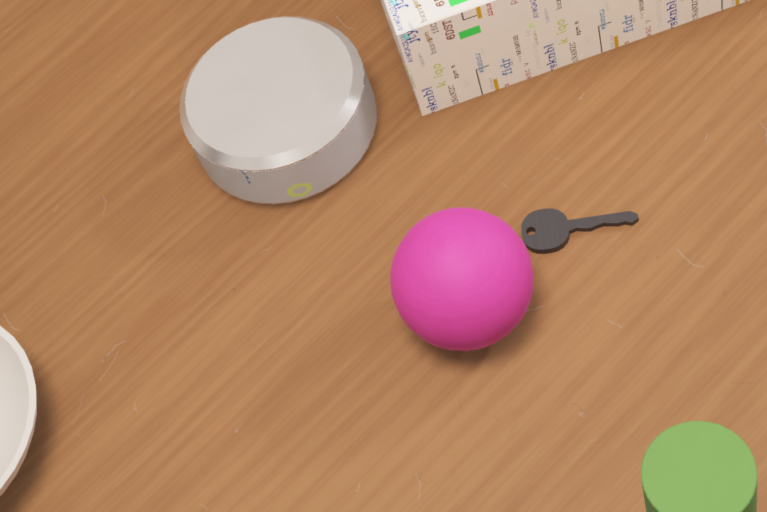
Q: From the camera's viewpoint, is the can at (279, 110) closer in than the ball at (462, 278)?
A: no
Q: How far away from the viewer does the surface at (216, 102) sit? Report lengths in millimetres. Answer in a sentence.
A: It's 623mm away.
Q: Guess how far the surface at (310, 302) is from the lens. Report lengths in millimetres. Answer in a sentence.
A: It's roughly 601mm from the lens.
Q: Find the distance between the key at (561, 228) and the camera. Report lengths in millimetres. Answer in a sentence.
A: The depth is 588mm.
Q: Tell me the distance between the key at (561, 228) and the can at (279, 110). Report lengths in millimetres. Tell me briefly.
A: roughly 133mm
Q: How far from the ball at (462, 278) is the surface at (261, 100)? Report lengths in millimetres. Tell me briefly.
A: Looks like 144mm.
Q: Could you estimate how far the surface at (672, 503) is from the camera? Report lengths in millimetres. Tell me briefly.
A: Depth: 400mm.
